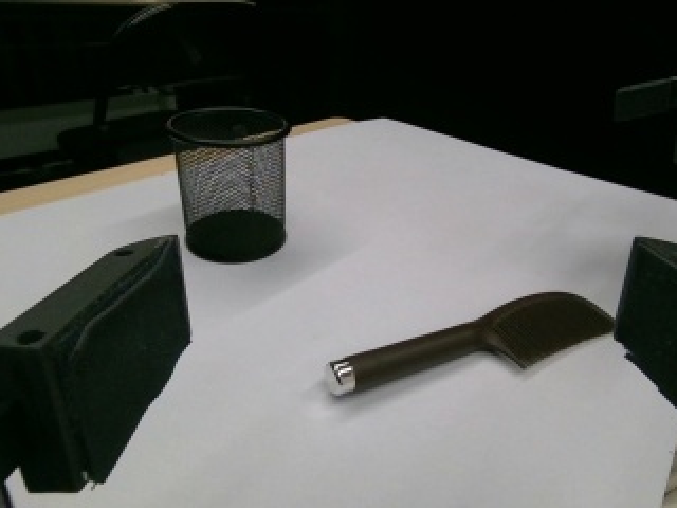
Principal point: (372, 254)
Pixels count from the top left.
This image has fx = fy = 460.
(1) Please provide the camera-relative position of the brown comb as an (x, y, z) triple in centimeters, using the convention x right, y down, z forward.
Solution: (12.0, 4.8, 32.0)
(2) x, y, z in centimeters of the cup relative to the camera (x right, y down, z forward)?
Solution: (-9.9, -2.5, 34.4)
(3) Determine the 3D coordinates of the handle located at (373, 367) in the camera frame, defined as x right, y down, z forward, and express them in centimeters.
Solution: (0.0, 6.2, 25.4)
